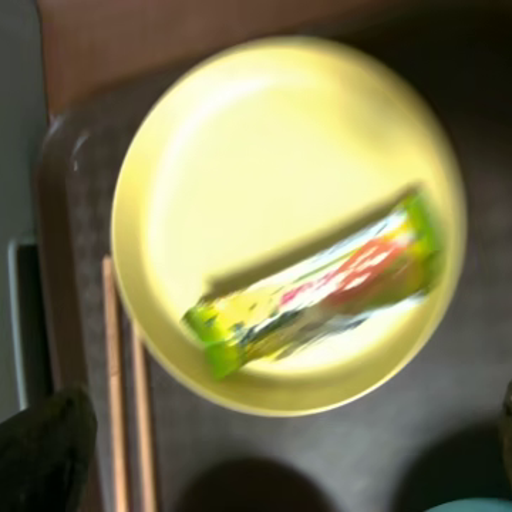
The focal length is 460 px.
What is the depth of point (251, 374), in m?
0.248
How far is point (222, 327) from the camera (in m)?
0.249
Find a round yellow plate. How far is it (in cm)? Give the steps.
Pixel: (288, 137)
Endpoints: (201, 65), (374, 385)
Span in the image = √((374 - 201)² + (385 - 65)²) = 364 px
Actual span ≈ 18.4 cm
Distance = focal length × actual span / span in the image = 460 × 18.4 / 364 = 23.3 cm
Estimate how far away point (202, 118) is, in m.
0.249
